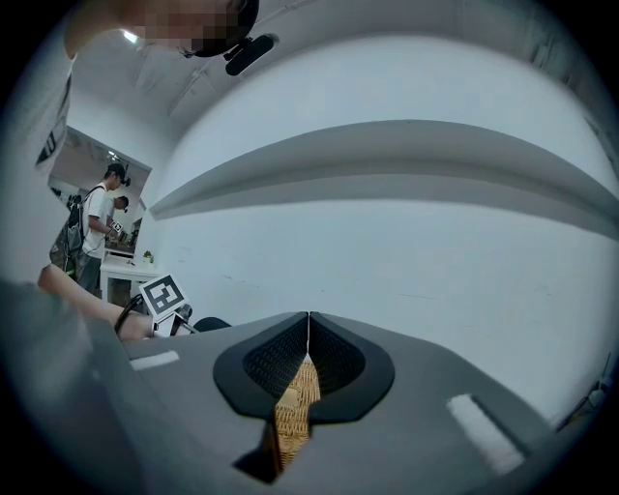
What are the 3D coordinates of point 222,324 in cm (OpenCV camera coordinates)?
(-38.2, 35.8, 53.1)

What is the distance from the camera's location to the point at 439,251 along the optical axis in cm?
32.4

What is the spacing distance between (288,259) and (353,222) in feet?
0.819

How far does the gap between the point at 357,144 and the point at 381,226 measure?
0.266 metres

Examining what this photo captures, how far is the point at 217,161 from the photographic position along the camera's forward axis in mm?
583

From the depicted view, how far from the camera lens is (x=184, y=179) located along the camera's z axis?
779mm

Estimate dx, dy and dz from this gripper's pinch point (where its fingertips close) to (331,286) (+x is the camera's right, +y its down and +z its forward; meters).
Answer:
(0.068, 0.080, 0.318)

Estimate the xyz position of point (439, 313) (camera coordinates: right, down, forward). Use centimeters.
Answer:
(34.1, 19.0, 28.9)

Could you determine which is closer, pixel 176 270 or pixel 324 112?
pixel 324 112

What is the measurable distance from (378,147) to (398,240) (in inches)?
11.54

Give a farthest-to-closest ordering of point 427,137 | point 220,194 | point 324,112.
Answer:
point 220,194 → point 324,112 → point 427,137

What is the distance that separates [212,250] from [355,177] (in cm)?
77.2

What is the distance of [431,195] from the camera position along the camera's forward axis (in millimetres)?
357

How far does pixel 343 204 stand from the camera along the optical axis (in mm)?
466

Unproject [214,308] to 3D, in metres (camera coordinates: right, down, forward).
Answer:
(-0.477, 0.331, 0.609)

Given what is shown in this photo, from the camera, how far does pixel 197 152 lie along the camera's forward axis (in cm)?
81.1

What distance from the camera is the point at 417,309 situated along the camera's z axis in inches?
12.49

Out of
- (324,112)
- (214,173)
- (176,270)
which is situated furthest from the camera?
(176,270)

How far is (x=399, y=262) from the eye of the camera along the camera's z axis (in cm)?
36.4

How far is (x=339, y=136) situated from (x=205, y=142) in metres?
1.023

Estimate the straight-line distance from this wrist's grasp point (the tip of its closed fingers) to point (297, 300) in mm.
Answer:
378

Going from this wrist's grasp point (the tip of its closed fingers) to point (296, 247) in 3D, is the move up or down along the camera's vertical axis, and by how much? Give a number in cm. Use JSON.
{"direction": "up", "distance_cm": 3.7}

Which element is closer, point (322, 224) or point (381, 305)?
point (381, 305)

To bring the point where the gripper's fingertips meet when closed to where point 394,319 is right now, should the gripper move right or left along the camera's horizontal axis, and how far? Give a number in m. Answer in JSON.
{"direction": "right", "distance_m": 0.232}

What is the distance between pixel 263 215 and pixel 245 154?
10.11 inches

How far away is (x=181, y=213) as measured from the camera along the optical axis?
1038 mm
